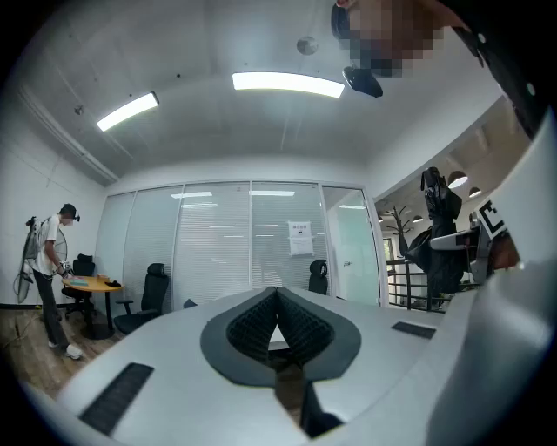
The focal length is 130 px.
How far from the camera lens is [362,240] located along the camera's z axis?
6.578 ft

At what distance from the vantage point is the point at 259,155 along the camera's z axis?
6.651 feet

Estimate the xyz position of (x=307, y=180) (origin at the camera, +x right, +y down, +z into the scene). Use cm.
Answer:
(47.9, -68.0, 199.1)

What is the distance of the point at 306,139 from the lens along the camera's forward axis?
2198 mm

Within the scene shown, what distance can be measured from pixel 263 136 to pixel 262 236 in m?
1.790

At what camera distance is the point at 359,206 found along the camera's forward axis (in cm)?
214.3

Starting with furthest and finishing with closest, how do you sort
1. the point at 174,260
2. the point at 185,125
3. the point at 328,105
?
the point at 185,125, the point at 328,105, the point at 174,260

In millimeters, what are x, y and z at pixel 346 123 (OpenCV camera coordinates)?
(1274, -1845, 1900)

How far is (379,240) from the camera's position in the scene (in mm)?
1881

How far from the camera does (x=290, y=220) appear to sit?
5.915 feet

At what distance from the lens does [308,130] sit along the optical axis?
7.155 ft

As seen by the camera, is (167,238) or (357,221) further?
(357,221)

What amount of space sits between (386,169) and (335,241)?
1.534 m

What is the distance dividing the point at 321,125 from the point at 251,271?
2655 mm

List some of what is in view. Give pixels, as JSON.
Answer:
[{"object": "orange table", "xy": [97, 283]}]

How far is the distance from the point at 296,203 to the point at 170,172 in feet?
7.128

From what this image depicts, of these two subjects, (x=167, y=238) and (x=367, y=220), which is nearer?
(x=167, y=238)

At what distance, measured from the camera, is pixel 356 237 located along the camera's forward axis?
6.553 feet
